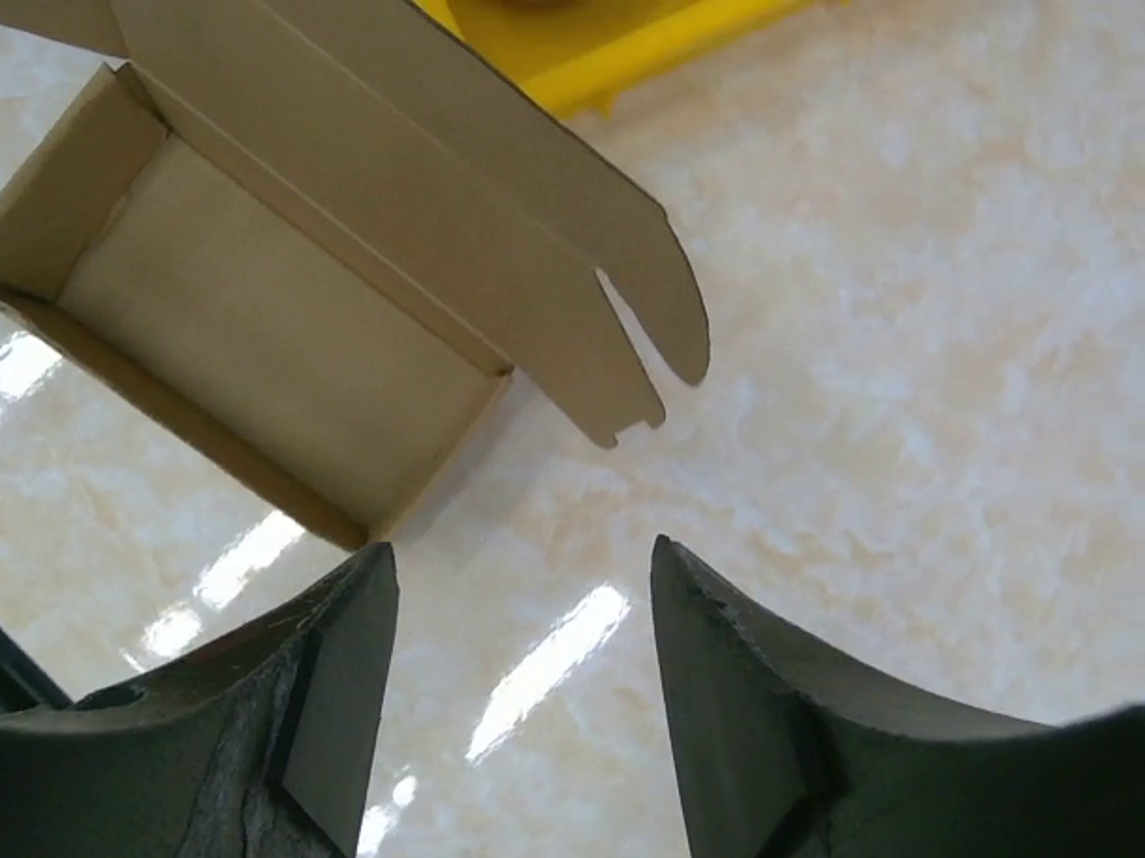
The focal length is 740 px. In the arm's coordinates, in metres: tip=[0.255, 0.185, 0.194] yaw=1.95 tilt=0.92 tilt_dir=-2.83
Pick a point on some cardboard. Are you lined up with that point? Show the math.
Cardboard: pixel (299, 226)
Where the gripper would land if lowered vertically: (492, 521)
Gap right in the image ≈ -0.085 m
Gap up in the image ≈ 0.129 m
Image right, in the arm's axes = (cos(yaw), sin(yaw)) = (cos(1.95), sin(1.95)) = (-0.370, 0.929)
Image up, in the arm's axes = (-sin(yaw), cos(yaw)) = (-0.929, -0.370)
Move = gap right × image right + gap up × image up = -0.085 × (-0.370, 0.929) + 0.129 × (-0.929, -0.370) = (-0.088, -0.127) m
Goal = tip + move = (0.255, 0.185) + (-0.088, -0.127) = (0.167, 0.058) m
Distance to move = √((-0.088)² + (-0.127)²) = 0.155 m
Lined up (within 0.02 m)? 0.155 ≥ 0.02, so no
